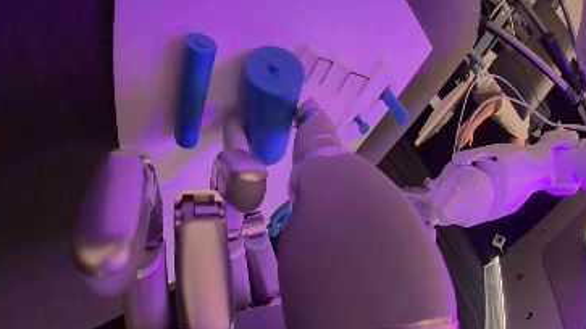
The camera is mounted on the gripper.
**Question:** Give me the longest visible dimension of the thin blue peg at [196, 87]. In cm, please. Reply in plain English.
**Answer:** Based on the photo, the length of the thin blue peg at [196, 87] is estimated at 5.0 centimetres.

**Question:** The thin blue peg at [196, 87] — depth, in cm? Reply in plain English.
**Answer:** The camera sees the thin blue peg at [196, 87] at a depth of 9.1 centimetres.

